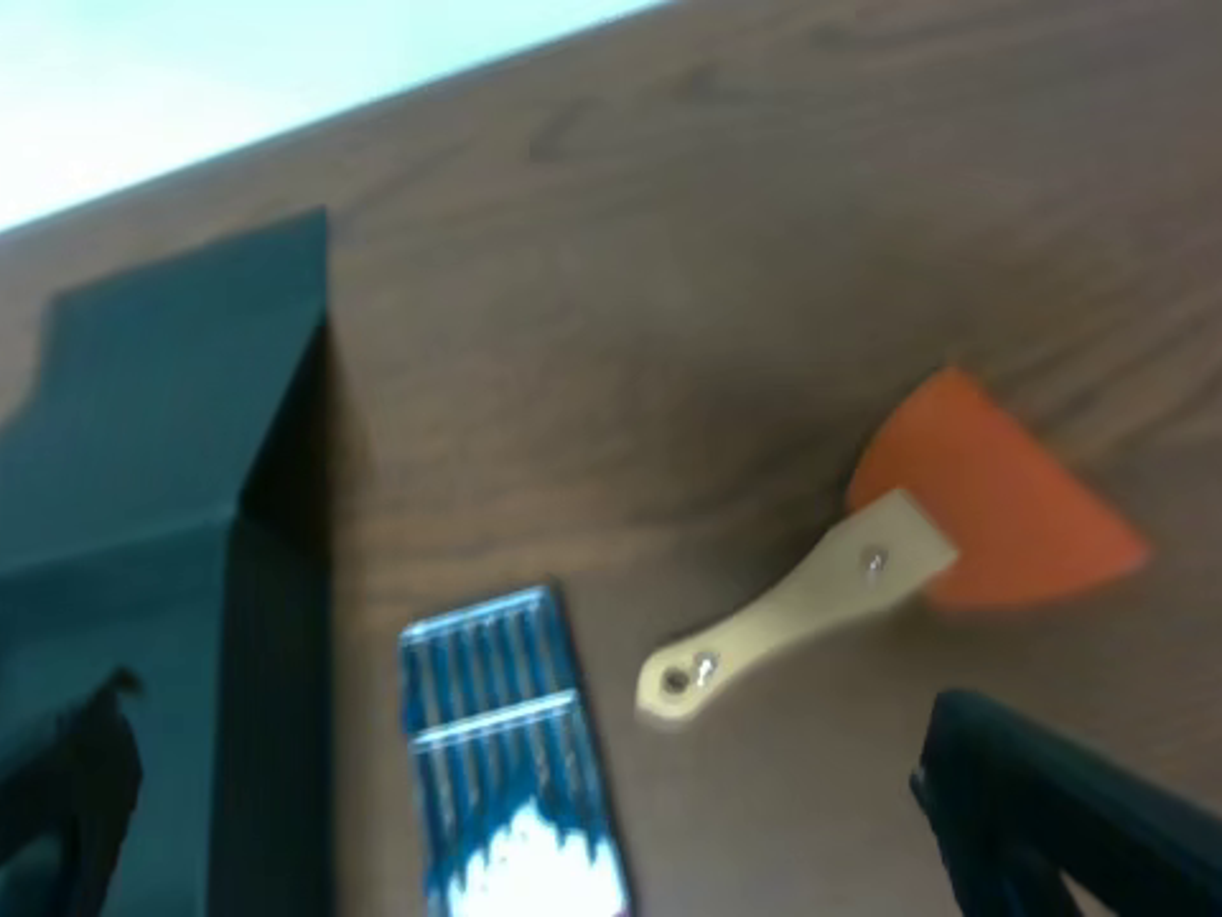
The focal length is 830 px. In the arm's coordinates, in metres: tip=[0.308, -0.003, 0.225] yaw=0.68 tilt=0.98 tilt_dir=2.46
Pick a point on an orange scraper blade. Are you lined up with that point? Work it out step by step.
Orange scraper blade: pixel (1042, 536)
Where the gripper would land, going straight down: (717, 870)
Offset right in the picture: about 0.131 m
Offset up in the picture: about 0.109 m
Picture right, in the arm's axes = (cos(yaw), sin(yaw)) = (cos(0.68), sin(0.68)) = (0.778, 0.629)
Picture up, in the arm's axes = (-sin(yaw), cos(yaw)) = (-0.629, 0.778)
Move = offset right * picture right + offset up * picture up = 0.131 * (0.778, 0.629) + 0.109 * (-0.629, 0.778) = (0.033, 0.167) m
Goal = tip + move = (0.308, -0.003) + (0.033, 0.167) = (0.341, 0.164) m
Length of the move = sqrt(0.033^2 + 0.167^2) = 0.170 m
Lined up (within 0.02 m)? 0.170 >= 0.02, so no
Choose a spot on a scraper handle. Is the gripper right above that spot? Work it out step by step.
Scraper handle: pixel (882, 551)
Where the gripper would land, going straight down: (717, 870)
Offset right in the picture: about 0.075 m
Offset up in the picture: about 0.112 m
Picture right, in the arm's axes = (cos(yaw), sin(yaw)) = (cos(0.68), sin(0.68)) = (0.778, 0.629)
Picture up, in the arm's axes = (-sin(yaw), cos(yaw)) = (-0.629, 0.778)
Move = offset right * picture right + offset up * picture up = 0.075 * (0.778, 0.629) + 0.112 * (-0.629, 0.778) = (-0.012, 0.134) m
Goal = tip + move = (0.308, -0.003) + (-0.012, 0.134) = (0.296, 0.131) m
Length of the move = sqrt((-0.012)^2 + 0.134^2) = 0.135 m
Lined up (within 0.02 m)? 0.135 >= 0.02, so no
